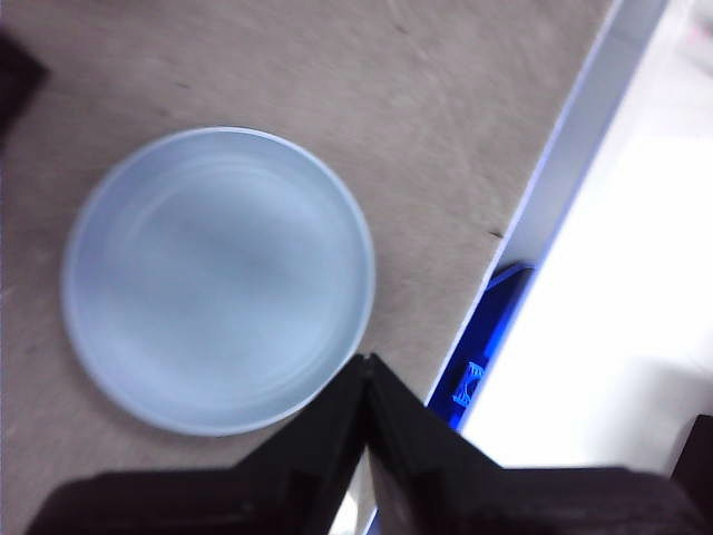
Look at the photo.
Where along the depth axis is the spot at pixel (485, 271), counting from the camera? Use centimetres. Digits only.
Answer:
33.8
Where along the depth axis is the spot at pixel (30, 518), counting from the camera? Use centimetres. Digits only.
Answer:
32.8
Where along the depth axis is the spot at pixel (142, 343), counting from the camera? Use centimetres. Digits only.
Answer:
33.5
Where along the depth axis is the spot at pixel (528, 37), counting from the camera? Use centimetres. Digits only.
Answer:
36.0
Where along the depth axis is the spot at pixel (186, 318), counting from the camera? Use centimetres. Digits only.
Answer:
33.8
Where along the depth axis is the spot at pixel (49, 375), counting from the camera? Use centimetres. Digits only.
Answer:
34.2
